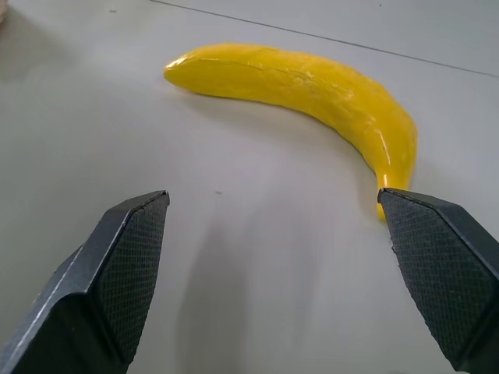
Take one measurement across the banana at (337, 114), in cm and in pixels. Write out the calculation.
Actual size ≈ 12.4 cm
Edges: (204, 47), (417, 154)
Size in the image = √((417 - 204)² + (154 - 47)²) = 238 px
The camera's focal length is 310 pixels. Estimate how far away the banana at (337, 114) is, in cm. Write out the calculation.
Distance = focal length × actual size / size in the image = 310 × 12.4 / 238 = 16.2 cm
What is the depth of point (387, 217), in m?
0.10
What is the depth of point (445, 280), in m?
0.07
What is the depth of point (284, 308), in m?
0.11
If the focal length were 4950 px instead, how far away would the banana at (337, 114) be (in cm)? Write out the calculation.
Distance = focal length × actual size / size in the image = 4950 × 12.4 / 238 = 257.9 cm
